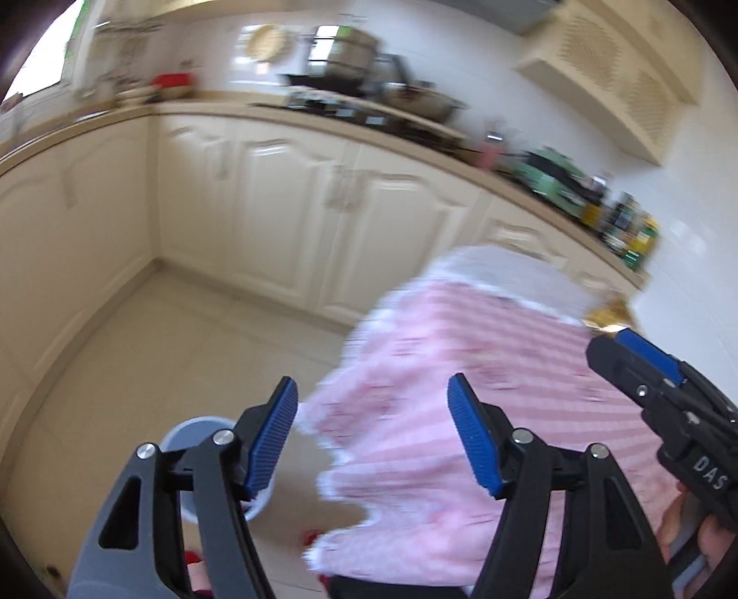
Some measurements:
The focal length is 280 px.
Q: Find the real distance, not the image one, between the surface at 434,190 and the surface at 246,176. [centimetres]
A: ~61 cm
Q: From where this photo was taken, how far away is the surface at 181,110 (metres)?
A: ~0.65 m
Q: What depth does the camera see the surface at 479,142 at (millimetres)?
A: ~1080 mm
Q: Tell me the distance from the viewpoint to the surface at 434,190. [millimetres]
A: ~763 mm
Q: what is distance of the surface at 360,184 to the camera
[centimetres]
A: ~79 cm
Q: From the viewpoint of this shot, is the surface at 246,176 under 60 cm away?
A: No
